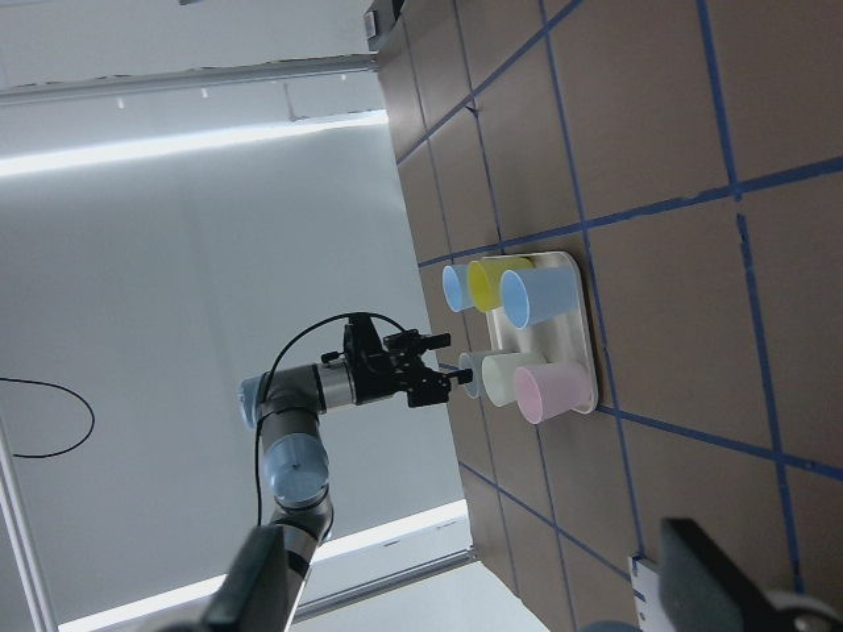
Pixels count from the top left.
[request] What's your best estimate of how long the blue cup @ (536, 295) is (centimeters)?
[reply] 10 centimeters
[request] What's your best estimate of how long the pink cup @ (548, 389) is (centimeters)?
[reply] 10 centimeters
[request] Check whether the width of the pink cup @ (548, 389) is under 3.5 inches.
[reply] yes
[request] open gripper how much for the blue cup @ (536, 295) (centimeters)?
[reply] 7 centimeters
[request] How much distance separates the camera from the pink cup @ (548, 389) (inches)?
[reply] 31 inches
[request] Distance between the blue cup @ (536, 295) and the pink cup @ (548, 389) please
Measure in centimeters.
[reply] 12 centimeters
